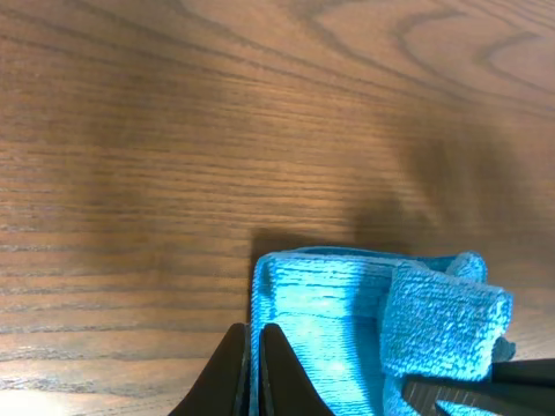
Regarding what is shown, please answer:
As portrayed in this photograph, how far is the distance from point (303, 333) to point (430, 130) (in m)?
0.208

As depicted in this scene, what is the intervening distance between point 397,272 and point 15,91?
0.229 metres

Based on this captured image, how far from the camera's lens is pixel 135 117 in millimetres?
216

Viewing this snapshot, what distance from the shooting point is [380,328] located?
0.238 meters

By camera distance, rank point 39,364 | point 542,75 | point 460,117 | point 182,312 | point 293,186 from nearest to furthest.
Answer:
1. point 39,364
2. point 182,312
3. point 293,186
4. point 460,117
5. point 542,75

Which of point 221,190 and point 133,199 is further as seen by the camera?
point 221,190

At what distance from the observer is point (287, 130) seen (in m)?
0.263

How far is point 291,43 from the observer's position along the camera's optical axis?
27.2cm

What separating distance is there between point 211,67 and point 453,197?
23.0cm

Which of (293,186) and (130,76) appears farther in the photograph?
(293,186)

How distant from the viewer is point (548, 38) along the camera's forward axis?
0.430 metres

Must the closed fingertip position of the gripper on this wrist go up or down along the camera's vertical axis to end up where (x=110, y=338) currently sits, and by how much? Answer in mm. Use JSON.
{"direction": "down", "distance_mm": 37}

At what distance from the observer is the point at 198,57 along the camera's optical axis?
238 mm

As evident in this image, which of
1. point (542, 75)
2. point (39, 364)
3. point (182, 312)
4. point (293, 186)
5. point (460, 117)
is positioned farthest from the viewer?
point (542, 75)

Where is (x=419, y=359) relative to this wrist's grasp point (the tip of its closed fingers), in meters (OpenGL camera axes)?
(0.077, -0.042, -0.095)

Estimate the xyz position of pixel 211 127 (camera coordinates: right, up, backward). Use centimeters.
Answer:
(-4.3, 5.1, -23.7)

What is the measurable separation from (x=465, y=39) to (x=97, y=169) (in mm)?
348

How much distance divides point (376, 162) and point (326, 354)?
148 mm

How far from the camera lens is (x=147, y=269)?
0.210 m

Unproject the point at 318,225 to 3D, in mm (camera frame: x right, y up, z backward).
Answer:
(28, -12, -266)

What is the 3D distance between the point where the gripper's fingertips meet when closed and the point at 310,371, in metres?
0.152

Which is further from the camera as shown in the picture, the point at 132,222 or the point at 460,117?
the point at 460,117

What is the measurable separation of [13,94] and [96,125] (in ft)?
0.142

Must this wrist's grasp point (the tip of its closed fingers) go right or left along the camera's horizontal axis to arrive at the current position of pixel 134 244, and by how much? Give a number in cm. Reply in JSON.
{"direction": "left", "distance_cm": 7.4}

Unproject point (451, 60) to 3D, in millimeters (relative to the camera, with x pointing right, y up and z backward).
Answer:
(158, 134, -351)

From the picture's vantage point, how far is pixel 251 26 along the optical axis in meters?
0.259

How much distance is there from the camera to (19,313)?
17.9 cm
